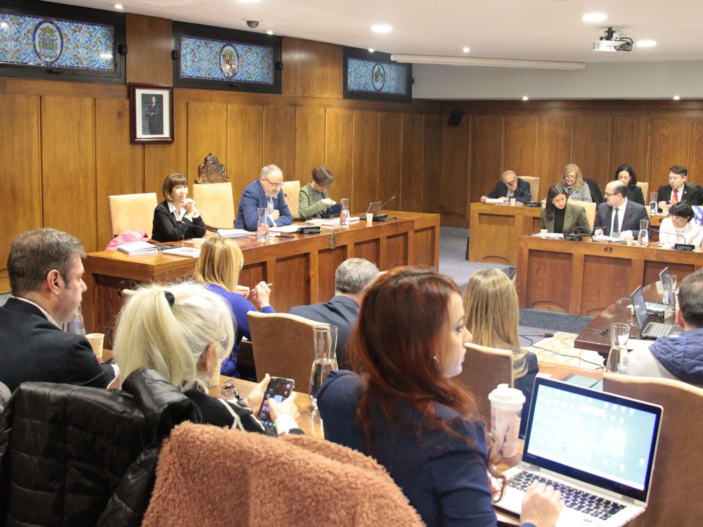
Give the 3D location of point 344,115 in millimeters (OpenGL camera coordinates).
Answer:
(-85, 1835, -10109)

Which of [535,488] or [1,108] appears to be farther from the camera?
[1,108]

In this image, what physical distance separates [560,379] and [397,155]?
8.48m

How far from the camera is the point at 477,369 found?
279cm

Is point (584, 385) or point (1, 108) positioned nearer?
point (584, 385)

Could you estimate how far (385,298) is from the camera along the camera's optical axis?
1546 millimetres

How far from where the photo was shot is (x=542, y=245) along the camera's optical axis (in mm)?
6978

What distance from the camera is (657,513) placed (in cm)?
228

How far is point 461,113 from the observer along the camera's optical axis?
12565 mm

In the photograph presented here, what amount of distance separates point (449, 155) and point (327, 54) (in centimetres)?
376

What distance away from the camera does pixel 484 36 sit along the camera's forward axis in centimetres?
820

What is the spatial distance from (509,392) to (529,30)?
19.9 feet

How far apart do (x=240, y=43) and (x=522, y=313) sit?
12.9 feet

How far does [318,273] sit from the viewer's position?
6.42 meters

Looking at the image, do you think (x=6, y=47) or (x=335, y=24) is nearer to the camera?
(x=6, y=47)

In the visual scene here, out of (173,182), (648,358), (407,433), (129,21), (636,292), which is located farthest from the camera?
(129,21)

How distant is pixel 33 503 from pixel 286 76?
794 cm

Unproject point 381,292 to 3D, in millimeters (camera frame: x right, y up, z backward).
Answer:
(57, -56, -1559)

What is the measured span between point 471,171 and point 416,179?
3.44 ft

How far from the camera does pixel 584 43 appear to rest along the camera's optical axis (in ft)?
28.5

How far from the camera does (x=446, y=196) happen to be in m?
12.8

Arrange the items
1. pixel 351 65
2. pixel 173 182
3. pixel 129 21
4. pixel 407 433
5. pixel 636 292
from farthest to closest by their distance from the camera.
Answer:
pixel 351 65 > pixel 129 21 > pixel 173 182 > pixel 636 292 > pixel 407 433

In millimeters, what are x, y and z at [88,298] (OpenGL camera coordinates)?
(-1658, -223, -5128)
